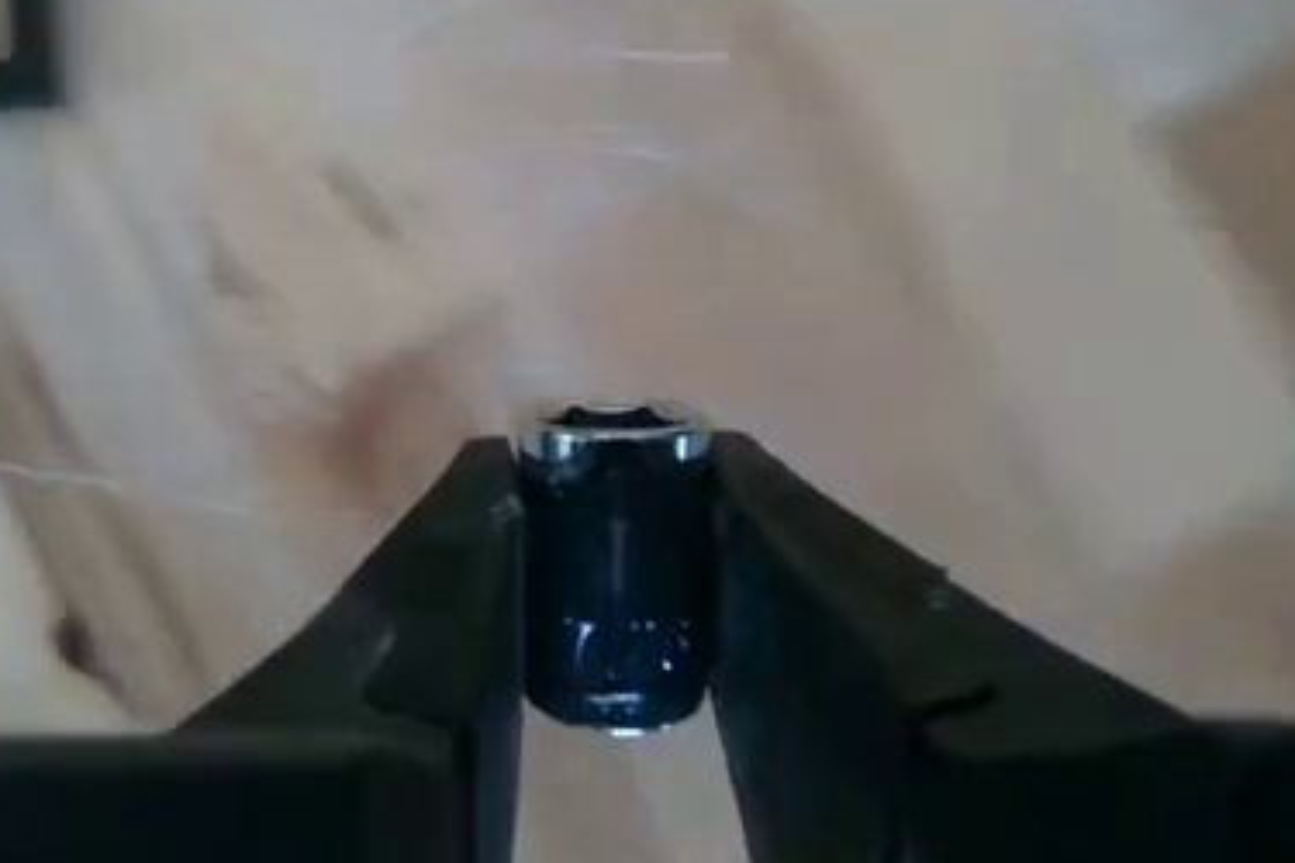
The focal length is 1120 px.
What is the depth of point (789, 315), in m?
0.158
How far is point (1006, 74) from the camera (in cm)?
16.0
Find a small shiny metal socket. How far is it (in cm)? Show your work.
Pixel: (612, 557)
Edge pixels: (618, 409), (618, 733)
Size in the image = 733 - 409 = 324 px
Actual size ≈ 2.7 cm
Depth = focal length × actual size / size in the image = 1120 × 2.7 / 324 = 9.3 cm
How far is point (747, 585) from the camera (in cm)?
8.7
